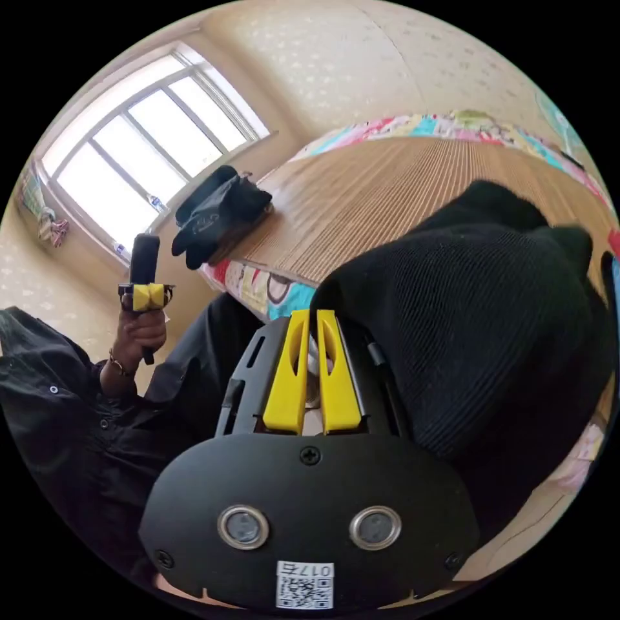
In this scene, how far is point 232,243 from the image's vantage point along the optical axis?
0.575 meters

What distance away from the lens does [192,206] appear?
612 mm

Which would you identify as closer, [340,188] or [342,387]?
[342,387]

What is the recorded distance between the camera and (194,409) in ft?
1.000

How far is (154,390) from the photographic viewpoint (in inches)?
12.16

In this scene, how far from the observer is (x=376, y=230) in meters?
0.288

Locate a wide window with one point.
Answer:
(139, 161)

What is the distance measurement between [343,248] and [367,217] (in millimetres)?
95

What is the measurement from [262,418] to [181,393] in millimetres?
374

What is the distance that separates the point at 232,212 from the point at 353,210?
0.379 meters

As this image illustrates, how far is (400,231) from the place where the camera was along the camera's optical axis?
0.261 meters

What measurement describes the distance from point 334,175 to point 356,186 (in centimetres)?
18.9

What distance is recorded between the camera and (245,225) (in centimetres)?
55.0

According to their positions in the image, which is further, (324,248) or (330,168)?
(330,168)

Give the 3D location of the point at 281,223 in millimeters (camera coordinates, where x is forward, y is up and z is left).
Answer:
(480, 269, 84)

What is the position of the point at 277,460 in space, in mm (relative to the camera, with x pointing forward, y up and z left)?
(42, -42, 10)

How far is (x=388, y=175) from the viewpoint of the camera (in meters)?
0.385
